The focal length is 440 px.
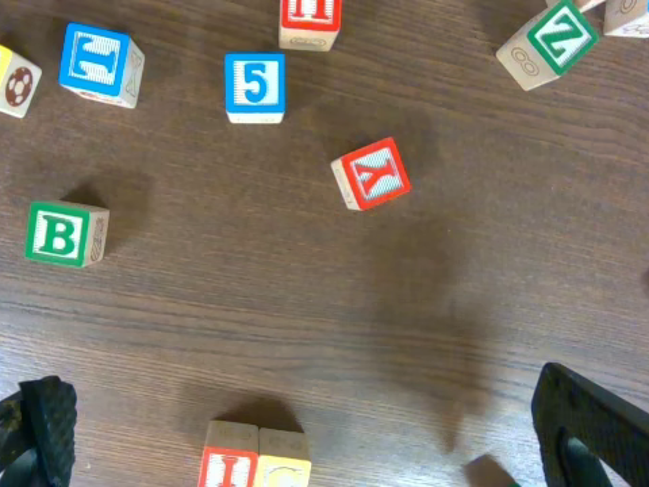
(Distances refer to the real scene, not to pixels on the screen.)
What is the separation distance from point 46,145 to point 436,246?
0.233m

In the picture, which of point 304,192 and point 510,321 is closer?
point 304,192

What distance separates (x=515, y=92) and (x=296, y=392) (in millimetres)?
223

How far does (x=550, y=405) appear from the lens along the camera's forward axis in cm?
9.1

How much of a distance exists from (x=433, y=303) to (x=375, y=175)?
0.308ft

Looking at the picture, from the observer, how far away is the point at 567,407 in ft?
0.280

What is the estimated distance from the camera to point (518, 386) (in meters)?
0.289

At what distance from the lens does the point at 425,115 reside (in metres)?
0.262

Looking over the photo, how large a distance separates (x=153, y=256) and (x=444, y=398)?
200 mm

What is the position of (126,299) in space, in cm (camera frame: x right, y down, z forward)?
(-11.6, 3.3, 24.8)

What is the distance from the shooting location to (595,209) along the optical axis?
0.283 m

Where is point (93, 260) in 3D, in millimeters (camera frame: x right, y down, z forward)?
(-126, 9, 230)

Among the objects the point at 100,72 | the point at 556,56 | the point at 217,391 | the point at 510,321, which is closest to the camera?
the point at 100,72

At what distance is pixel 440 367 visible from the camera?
280 mm

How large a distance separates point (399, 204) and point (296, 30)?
0.112 meters

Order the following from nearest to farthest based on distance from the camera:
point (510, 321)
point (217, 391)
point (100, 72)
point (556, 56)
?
1. point (100, 72)
2. point (556, 56)
3. point (217, 391)
4. point (510, 321)

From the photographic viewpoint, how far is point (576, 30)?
0.238 meters

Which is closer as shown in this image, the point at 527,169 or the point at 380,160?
the point at 380,160

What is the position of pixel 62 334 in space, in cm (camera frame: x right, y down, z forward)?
(-15.3, 5.4, 24.5)

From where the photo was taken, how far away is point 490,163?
0.271m

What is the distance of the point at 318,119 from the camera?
0.254 meters

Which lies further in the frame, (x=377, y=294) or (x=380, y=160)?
(x=377, y=294)

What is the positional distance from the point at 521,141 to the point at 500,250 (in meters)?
0.067
